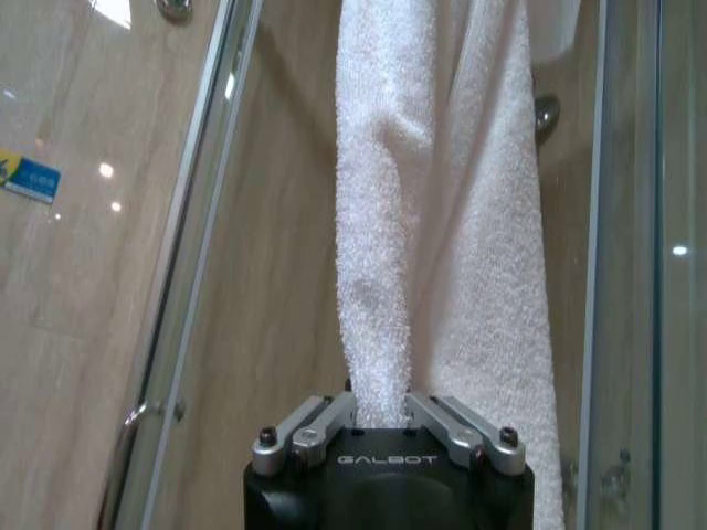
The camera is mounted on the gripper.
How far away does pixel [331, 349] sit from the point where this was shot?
Around 110.4 cm.
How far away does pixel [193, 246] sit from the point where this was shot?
Around 53.6 cm.
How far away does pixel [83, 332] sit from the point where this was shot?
Around 80.7 cm.
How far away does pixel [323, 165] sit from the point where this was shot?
Around 111.3 cm.
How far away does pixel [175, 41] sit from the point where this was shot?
Around 95.3 cm.
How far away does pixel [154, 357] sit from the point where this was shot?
Around 53.9 cm.
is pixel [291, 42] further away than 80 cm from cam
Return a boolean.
True
